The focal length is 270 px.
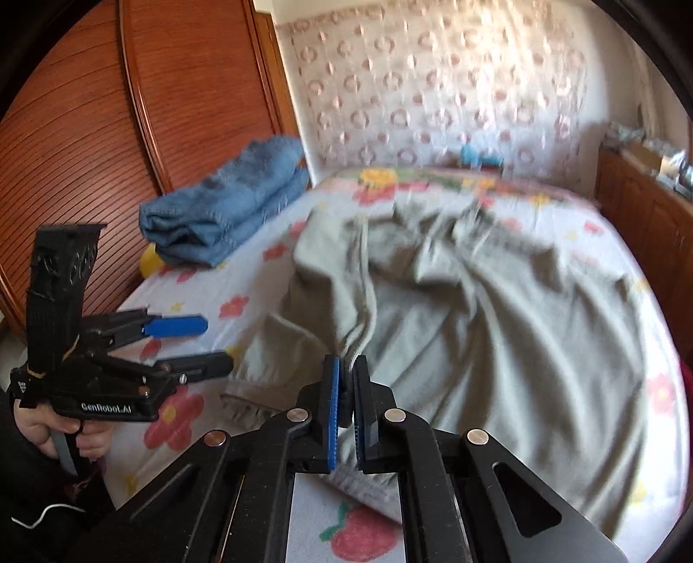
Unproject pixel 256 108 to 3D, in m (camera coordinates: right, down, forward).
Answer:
(-0.381, -0.832, 0.948)

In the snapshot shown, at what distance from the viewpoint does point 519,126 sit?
4.363 feet

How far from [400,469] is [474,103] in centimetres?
211.5

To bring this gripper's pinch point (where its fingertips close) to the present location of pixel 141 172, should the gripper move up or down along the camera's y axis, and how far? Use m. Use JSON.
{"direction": "up", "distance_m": 0.426}

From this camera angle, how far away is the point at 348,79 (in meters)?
1.58

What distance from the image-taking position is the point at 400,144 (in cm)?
180.8

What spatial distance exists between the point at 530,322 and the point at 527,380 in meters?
0.04

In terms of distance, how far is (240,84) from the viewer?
32.54 inches

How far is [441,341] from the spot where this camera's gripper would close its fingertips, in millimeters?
61

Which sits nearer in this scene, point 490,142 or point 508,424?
point 508,424

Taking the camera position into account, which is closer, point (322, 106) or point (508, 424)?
point (508, 424)

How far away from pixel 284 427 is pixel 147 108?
99.8cm

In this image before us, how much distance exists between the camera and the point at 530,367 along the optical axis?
0.12 m

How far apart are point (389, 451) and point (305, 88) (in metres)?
2.45

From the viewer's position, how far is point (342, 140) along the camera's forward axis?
6.432 ft

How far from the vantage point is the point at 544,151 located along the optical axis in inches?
52.59

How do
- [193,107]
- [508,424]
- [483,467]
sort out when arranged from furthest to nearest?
1. [193,107]
2. [508,424]
3. [483,467]

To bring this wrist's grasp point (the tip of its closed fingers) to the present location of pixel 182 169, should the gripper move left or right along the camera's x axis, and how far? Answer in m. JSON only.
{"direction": "left", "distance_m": 0.549}

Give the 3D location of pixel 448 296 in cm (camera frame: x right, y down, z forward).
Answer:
(6.7, -0.2, 16.8)

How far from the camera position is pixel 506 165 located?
155.8 cm

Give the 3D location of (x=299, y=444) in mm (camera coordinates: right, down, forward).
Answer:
(-13, 42, 72)

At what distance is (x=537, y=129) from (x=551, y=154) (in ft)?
0.67

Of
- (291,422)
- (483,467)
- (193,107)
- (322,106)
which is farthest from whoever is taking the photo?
(322,106)

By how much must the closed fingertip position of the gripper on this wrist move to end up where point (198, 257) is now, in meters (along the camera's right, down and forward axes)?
(-0.175, -0.087, 0.166)

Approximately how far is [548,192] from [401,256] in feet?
4.28

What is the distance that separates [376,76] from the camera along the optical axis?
1498 mm
